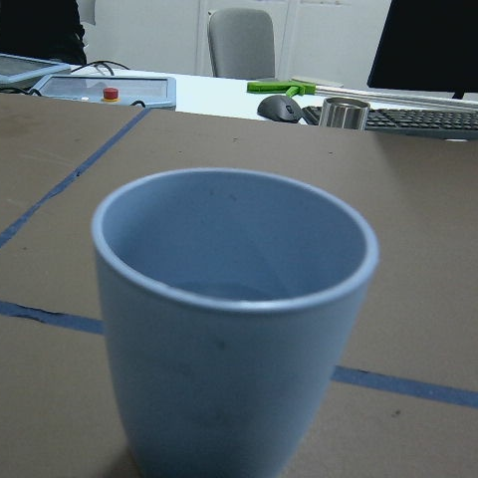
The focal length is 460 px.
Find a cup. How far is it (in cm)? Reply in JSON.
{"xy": [234, 273], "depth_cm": 17.8}
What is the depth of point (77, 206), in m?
0.360
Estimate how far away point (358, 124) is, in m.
0.574
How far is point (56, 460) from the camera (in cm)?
17.8
